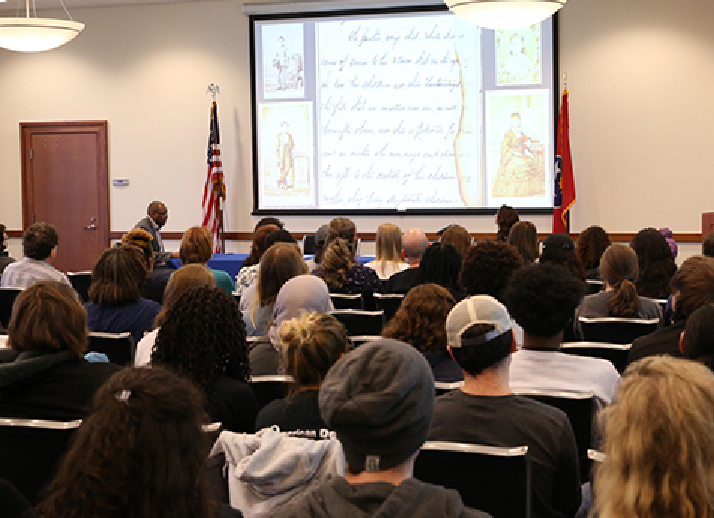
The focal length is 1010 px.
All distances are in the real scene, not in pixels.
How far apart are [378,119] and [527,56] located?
1859 millimetres

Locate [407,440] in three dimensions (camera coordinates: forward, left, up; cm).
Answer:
(183, -9, -33)

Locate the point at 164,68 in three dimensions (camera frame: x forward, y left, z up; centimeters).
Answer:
(1267, 236, 233)

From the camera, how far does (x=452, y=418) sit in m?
2.72

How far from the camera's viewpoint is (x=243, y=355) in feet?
10.6

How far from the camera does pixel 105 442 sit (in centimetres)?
176

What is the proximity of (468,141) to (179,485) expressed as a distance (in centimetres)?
998

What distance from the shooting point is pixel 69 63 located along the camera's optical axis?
43.2 feet

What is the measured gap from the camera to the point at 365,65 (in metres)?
11.8

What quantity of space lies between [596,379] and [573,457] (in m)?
0.72

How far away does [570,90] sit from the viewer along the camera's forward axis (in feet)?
36.2

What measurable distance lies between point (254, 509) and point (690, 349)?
1.27 m

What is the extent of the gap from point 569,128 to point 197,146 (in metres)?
4.57

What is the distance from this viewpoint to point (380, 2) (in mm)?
11574

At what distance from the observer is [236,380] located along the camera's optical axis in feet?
10.5

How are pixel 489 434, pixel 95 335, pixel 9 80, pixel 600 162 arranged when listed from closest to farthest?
1. pixel 489 434
2. pixel 95 335
3. pixel 600 162
4. pixel 9 80

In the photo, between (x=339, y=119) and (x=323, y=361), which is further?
(x=339, y=119)

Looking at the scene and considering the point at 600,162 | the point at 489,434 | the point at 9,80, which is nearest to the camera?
the point at 489,434

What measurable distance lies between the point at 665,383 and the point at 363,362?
21.6 inches

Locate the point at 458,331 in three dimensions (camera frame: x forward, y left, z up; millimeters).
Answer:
(2796, -283, -201)

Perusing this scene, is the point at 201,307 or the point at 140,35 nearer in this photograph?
the point at 201,307

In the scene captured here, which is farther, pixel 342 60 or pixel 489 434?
pixel 342 60

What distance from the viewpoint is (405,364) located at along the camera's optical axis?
187 cm
